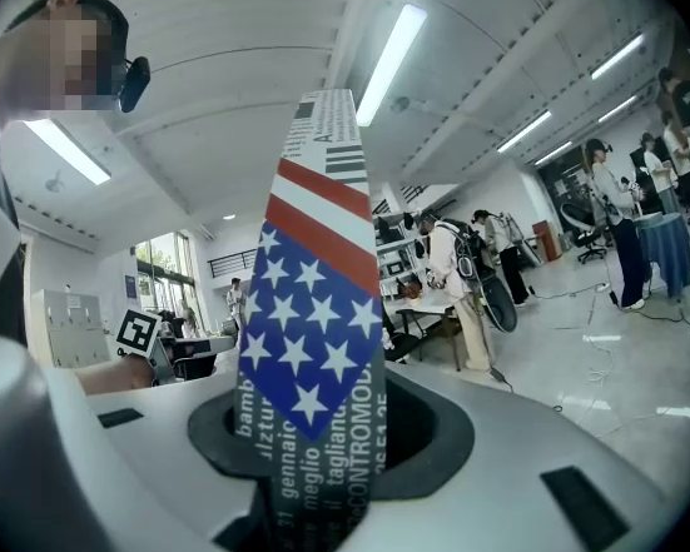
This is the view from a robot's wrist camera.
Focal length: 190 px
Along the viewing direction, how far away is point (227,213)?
In camera coordinates, point (227,213) has a depth of 242.2 cm.
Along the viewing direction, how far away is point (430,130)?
In camera coordinates, point (430,130) has a depth of 228.9 cm.
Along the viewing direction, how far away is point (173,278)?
In camera coordinates, point (173,278) has a depth of 457.6 cm.
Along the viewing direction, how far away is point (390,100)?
In camera coordinates, point (390,100) has a depth of 162.5 cm.
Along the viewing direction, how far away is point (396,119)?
In camera coordinates, point (396,119) has a depth of 195.1 cm.
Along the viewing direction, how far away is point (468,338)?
In camera coordinates, point (468,338) has a depth of 153.9 cm.
